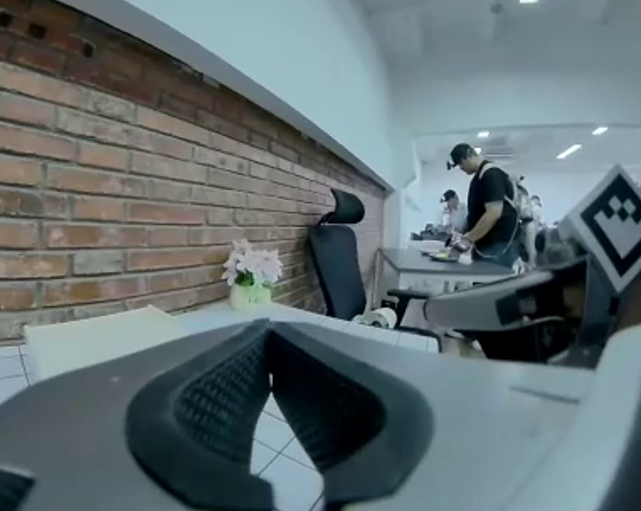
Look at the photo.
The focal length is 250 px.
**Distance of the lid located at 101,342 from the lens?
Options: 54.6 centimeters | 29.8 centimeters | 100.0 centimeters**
29.8 centimeters

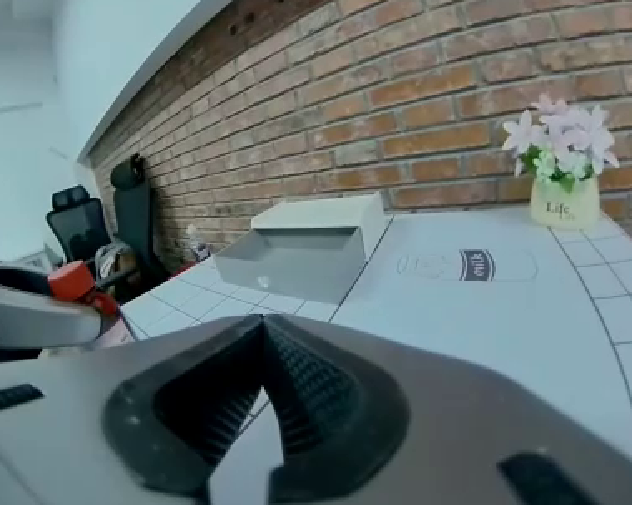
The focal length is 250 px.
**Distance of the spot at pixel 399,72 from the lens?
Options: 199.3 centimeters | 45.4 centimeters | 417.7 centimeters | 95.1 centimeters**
45.4 centimeters

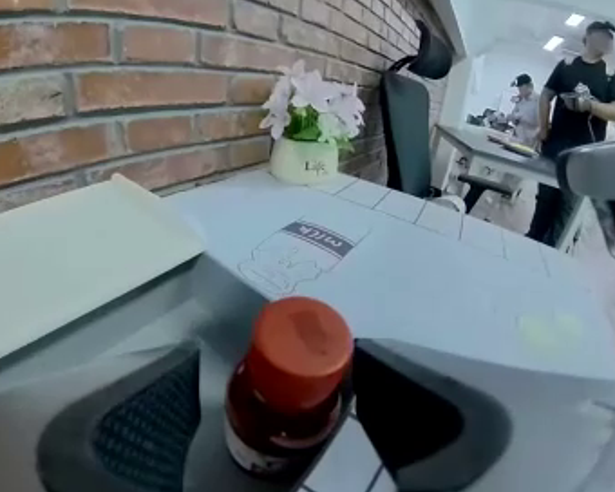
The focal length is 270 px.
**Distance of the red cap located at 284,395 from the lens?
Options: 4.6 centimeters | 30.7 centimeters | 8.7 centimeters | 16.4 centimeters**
8.7 centimeters

